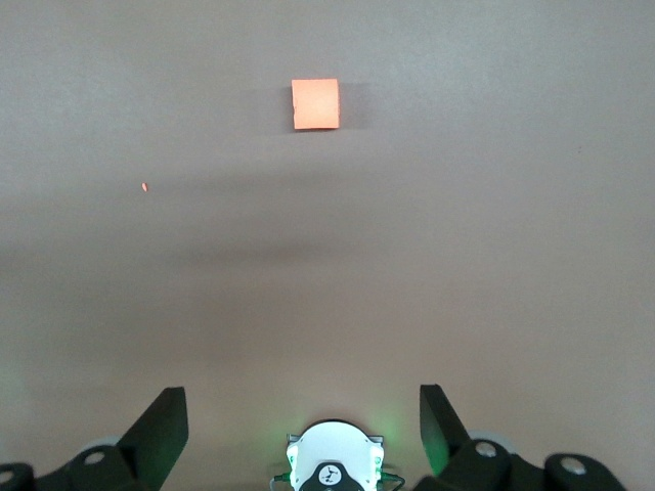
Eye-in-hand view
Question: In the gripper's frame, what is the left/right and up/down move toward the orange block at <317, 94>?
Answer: 2 mm to the left, 217 mm up.

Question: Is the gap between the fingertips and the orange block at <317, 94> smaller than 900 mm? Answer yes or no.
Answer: Yes.

